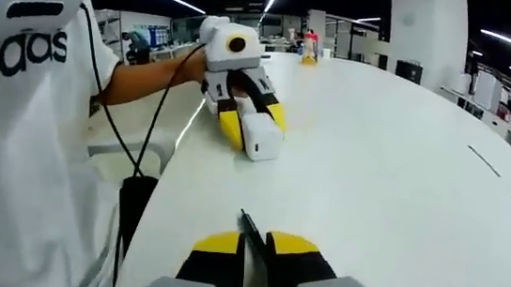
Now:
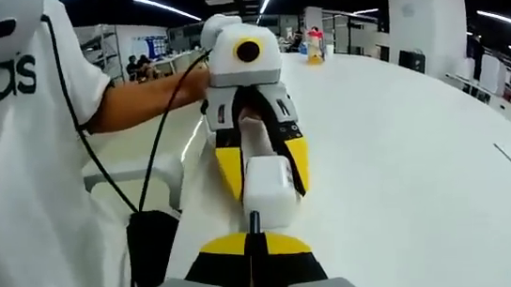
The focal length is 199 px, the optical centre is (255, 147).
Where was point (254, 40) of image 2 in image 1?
[241, 36]
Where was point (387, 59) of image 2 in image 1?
[384, 67]
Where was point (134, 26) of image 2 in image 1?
[139, 14]
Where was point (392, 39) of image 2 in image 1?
[391, 49]
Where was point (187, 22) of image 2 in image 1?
[191, 15]
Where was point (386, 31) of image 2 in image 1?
[386, 40]
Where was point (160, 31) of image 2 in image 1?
[163, 21]
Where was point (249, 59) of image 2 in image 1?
[237, 50]
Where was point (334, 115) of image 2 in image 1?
[310, 106]
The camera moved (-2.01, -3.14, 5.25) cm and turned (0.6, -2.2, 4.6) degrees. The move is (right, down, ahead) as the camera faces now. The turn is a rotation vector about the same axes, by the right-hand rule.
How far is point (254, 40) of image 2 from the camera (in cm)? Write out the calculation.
In image 1: (241, 36)
Lens distortion: too large to triangulate
Estimated depth ≈ 17.2 cm
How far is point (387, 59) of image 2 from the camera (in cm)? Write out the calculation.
In image 1: (384, 67)
Lens distortion: too large to triangulate
Estimated depth ≈ 273.0 cm
